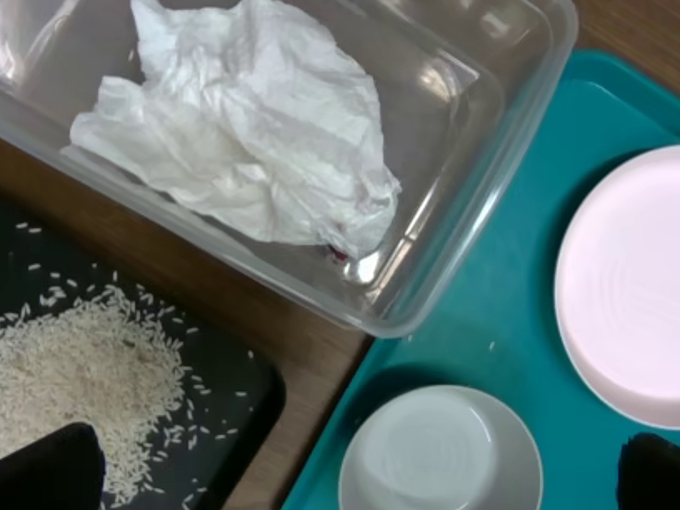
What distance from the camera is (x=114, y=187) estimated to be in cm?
29.1

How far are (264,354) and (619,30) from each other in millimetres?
323

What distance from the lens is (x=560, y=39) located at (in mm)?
251

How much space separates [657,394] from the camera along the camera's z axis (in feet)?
1.187

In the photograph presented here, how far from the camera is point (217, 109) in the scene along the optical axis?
11.74 inches

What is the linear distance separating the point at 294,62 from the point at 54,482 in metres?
0.256

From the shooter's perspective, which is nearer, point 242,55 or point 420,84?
point 242,55

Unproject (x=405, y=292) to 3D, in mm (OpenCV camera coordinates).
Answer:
(41, 23, 334)

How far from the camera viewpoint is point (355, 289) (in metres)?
0.349

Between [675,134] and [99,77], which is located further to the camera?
[675,134]

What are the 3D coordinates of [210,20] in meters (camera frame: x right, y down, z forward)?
(-0.074, -0.135, 0.316)

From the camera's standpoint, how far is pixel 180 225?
284 millimetres

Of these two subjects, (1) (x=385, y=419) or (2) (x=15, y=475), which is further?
(1) (x=385, y=419)

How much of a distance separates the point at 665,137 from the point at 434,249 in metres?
0.184

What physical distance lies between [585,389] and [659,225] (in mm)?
123

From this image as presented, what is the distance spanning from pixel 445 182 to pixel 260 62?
136mm

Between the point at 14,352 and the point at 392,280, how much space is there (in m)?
0.236

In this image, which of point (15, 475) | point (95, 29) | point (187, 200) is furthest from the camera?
point (95, 29)

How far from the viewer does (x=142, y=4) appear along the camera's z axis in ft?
1.041

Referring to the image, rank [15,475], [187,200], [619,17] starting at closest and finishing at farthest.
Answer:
1. [15,475]
2. [187,200]
3. [619,17]

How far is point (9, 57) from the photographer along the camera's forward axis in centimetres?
33.2

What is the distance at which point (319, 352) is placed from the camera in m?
0.352

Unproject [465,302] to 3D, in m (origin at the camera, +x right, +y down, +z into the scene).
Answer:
(0.083, 0.031, 0.354)
